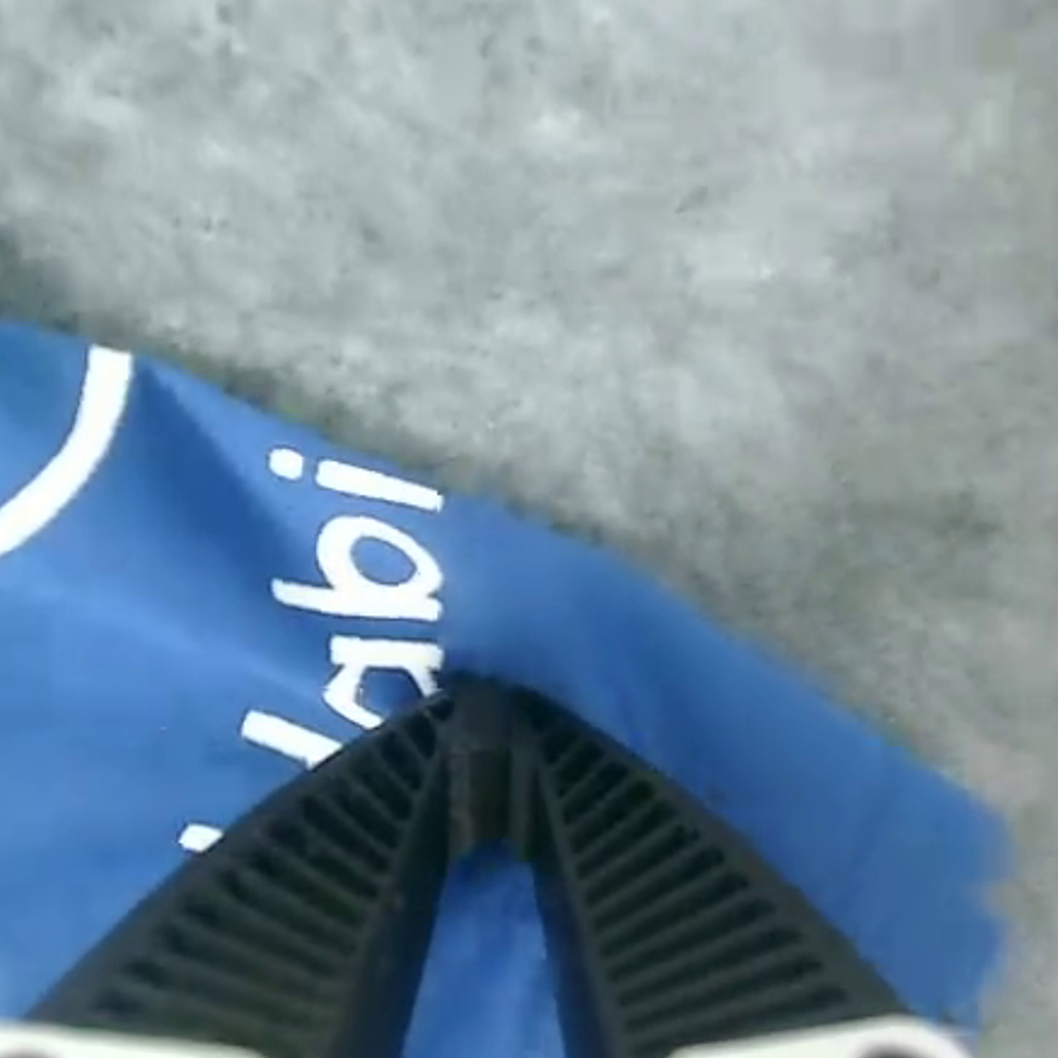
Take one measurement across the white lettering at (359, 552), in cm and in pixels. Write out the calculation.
Actual size ≈ 1.1 cm
Edges: (355, 617), (362, 516)
Size in pixels = √((362 - 355)² + (617 - 516)²) = 101 px
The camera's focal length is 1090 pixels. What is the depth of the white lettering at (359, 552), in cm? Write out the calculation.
Depth = focal length × actual size / size in pixels = 1090 × 1.1 / 101 = 11.9 cm
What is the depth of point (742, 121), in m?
0.118
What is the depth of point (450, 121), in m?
0.114
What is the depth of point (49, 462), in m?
0.108
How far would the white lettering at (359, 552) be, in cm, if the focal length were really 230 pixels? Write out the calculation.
Depth = focal length × actual size / size in pixels = 230 × 1.1 / 101 = 2.5 cm
